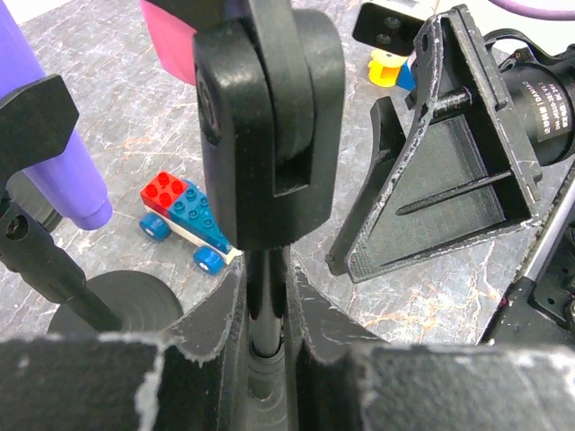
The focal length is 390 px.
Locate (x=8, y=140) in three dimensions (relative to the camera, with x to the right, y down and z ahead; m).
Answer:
(-0.110, -0.030, 0.148)

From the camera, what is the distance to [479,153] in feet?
0.580

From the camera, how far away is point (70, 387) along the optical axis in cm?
3.1

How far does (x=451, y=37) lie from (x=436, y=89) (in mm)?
24

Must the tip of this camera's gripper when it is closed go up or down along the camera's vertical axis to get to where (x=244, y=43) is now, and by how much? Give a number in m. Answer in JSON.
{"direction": "up", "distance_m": 0.049}

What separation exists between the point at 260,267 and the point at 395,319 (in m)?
0.273

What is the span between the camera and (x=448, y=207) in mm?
176

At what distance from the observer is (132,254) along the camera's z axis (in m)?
0.359

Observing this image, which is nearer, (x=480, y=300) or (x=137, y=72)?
(x=480, y=300)

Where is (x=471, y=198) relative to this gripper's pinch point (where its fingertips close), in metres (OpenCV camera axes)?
(0.089, -0.026, 0.027)

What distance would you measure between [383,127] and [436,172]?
8.9 cm

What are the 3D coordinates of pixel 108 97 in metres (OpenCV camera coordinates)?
(-0.222, -0.146, 0.470)

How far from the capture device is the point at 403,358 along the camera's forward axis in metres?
0.034

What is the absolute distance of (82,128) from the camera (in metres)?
0.439

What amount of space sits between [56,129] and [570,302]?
1.367 ft

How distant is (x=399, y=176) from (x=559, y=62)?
0.115 m

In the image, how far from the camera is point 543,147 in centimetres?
19.8

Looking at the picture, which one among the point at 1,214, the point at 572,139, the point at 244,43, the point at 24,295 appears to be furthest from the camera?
the point at 24,295

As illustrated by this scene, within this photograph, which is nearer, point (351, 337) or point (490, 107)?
point (351, 337)

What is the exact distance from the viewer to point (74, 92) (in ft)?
1.547

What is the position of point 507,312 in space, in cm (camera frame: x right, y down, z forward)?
(19.8, 8.7, 35.6)

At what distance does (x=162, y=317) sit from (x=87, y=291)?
8.5 centimetres

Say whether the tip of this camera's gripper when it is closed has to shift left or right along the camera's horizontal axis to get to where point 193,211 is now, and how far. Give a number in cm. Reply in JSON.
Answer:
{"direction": "left", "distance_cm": 7.4}

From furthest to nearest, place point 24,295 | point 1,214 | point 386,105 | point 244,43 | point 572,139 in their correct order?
1. point 24,295
2. point 386,105
3. point 572,139
4. point 1,214
5. point 244,43

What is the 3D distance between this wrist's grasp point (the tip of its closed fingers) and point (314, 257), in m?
0.225

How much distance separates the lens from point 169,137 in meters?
0.440

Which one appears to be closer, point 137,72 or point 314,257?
point 314,257
